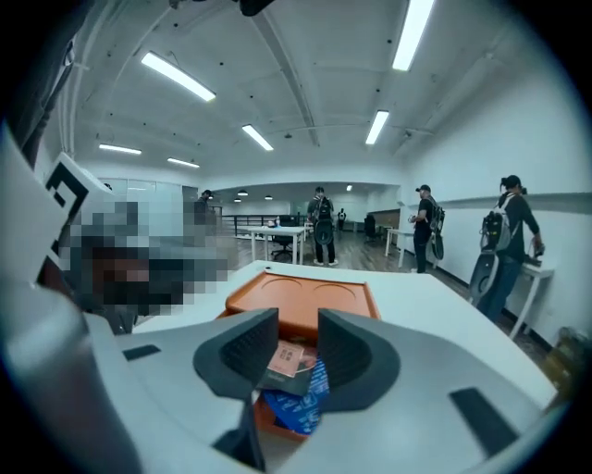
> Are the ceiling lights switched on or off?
The ceiling lights are switched on.
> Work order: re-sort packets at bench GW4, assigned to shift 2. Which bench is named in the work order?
Bench GW4
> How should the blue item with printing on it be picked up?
Gently, by one edge
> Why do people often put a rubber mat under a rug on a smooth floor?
It stops the rug from slipping when someone steps on it.
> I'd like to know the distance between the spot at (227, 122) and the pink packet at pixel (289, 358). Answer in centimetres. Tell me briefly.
Approximately 462 cm.
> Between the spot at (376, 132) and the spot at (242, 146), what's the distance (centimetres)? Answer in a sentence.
It comes to 416 cm.
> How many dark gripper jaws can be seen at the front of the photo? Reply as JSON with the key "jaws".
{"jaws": 2}
